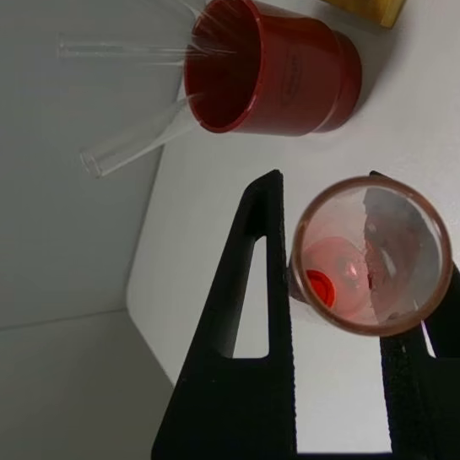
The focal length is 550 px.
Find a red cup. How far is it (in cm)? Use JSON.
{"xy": [274, 88], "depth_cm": 30.5}
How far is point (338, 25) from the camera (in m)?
0.375
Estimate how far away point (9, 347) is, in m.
0.588
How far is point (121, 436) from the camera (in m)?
0.789
